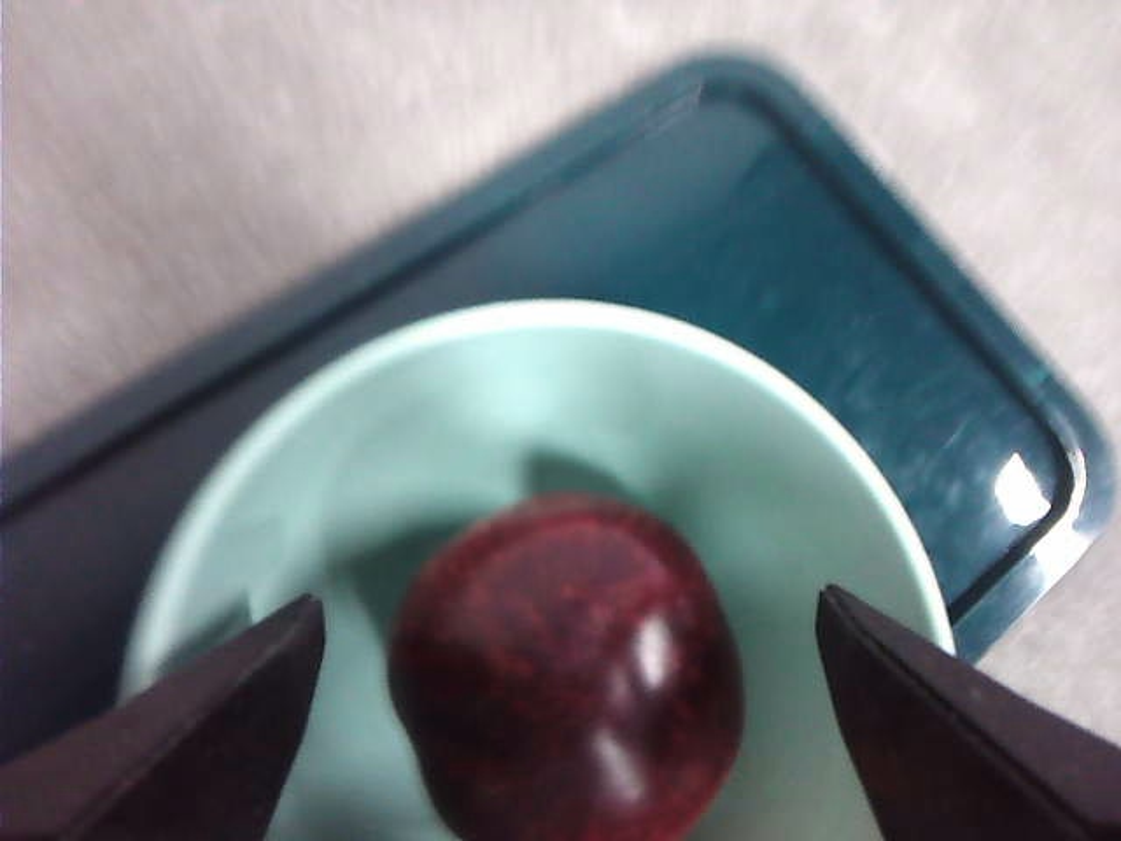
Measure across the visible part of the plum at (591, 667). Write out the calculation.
True size ~ 5.6 cm
Opposite edges: (391, 667), (740, 667)
Size in the image = 740 - 391 = 349 px
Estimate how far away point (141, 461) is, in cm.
16.7
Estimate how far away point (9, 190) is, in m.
0.181
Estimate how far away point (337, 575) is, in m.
0.161
